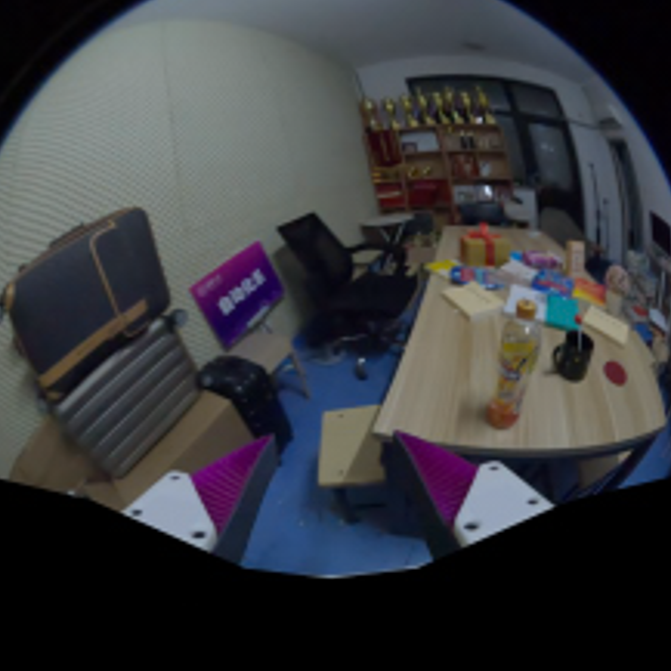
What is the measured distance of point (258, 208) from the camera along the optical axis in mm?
1537

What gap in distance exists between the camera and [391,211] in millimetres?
3179

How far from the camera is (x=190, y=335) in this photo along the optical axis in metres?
1.24

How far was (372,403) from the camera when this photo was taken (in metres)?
1.51

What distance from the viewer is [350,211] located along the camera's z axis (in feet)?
8.53

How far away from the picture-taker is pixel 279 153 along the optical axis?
1593 millimetres

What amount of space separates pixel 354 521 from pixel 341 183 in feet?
8.84

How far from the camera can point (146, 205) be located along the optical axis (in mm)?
889

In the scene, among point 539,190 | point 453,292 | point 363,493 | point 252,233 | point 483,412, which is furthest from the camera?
point 539,190

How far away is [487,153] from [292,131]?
232.8cm

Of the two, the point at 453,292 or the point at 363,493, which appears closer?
the point at 453,292

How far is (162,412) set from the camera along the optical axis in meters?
0.82

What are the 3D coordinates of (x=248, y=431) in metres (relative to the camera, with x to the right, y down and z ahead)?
(-0.368, 0.410, 1.067)

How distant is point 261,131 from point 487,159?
2.61m

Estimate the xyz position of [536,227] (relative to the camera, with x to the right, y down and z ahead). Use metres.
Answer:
(2.595, -1.379, 2.525)

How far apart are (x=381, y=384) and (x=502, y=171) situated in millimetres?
2934

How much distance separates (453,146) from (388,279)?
7.299 ft

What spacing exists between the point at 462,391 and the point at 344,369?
1349 millimetres

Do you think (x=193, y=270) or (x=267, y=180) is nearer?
(x=193, y=270)

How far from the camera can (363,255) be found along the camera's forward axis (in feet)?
8.13

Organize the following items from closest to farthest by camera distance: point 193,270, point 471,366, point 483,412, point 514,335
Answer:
point 514,335 → point 483,412 → point 471,366 → point 193,270

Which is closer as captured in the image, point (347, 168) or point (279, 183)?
point (279, 183)

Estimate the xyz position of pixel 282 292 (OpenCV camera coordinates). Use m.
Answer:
(-0.359, -0.297, 1.818)
